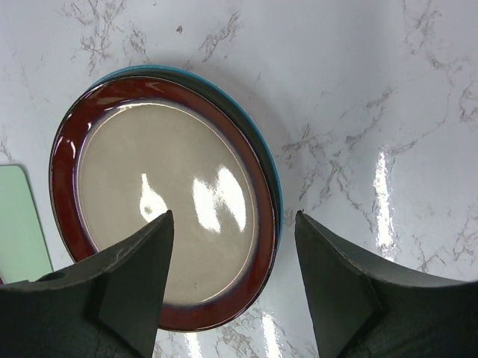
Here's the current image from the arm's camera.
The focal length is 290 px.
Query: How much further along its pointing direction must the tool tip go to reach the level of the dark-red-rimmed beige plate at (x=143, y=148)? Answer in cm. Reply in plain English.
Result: The remaining forward travel before the fingers are even with the dark-red-rimmed beige plate at (x=143, y=148) is 9 cm.
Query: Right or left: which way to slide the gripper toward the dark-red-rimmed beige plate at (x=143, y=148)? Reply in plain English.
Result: Aligning the TCP with the dark-red-rimmed beige plate at (x=143, y=148) requires a shift to the left.
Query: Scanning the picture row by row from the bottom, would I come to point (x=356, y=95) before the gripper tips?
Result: No.
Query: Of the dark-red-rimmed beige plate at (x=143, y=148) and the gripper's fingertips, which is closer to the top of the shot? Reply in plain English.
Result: The dark-red-rimmed beige plate at (x=143, y=148) is closer to the top edge than the gripper's fingertips.
